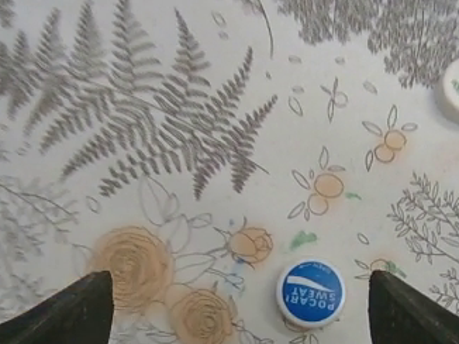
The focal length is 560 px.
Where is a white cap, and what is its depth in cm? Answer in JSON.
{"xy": [310, 292], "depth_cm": 22.7}
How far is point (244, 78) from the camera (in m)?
0.27
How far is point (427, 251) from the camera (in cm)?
24.0
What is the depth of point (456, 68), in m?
0.24
